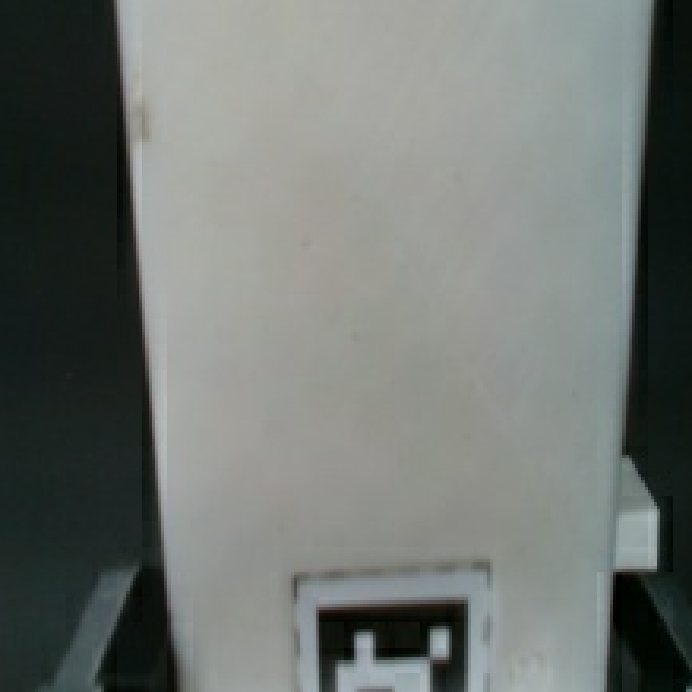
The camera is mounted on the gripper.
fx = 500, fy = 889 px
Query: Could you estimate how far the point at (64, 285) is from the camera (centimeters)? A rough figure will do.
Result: 25
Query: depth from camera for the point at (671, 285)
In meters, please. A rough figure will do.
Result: 0.22
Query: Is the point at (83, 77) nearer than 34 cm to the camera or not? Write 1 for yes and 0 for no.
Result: 1
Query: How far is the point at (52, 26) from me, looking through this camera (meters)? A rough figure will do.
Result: 0.23
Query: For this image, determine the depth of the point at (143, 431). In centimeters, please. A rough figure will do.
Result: 26
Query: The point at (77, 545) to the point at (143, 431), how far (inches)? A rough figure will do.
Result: 2
